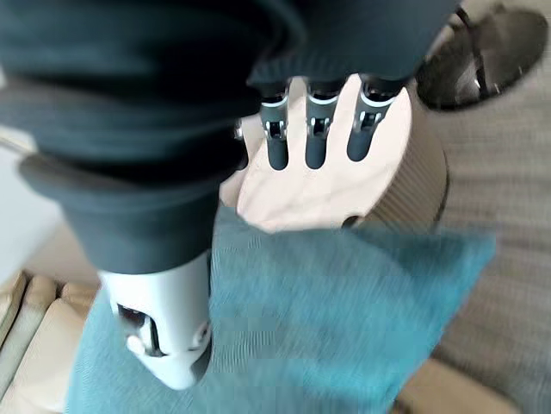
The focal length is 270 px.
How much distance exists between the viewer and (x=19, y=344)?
0.567m

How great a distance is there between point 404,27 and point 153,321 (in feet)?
0.317

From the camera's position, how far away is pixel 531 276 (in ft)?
1.646

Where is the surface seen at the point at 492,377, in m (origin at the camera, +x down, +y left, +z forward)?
(0.281, -0.412, 0.482)

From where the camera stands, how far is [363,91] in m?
0.137

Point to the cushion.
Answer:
(311, 328)

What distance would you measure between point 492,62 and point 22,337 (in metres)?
1.276

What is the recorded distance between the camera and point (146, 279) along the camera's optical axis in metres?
0.069

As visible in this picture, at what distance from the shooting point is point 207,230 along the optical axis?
0.072 meters

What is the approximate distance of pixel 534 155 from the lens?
578mm

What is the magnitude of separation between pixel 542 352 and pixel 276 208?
1.855 feet

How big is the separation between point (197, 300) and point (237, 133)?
0.162 feet

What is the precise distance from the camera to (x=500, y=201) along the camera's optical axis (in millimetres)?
589

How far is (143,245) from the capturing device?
2.48 inches

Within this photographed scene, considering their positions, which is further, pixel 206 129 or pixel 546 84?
pixel 546 84

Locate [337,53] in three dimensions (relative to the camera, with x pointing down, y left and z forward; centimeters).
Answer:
(-4.0, -1.8, 6.6)

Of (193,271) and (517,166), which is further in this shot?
(517,166)

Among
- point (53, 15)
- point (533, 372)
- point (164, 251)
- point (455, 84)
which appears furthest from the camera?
point (455, 84)
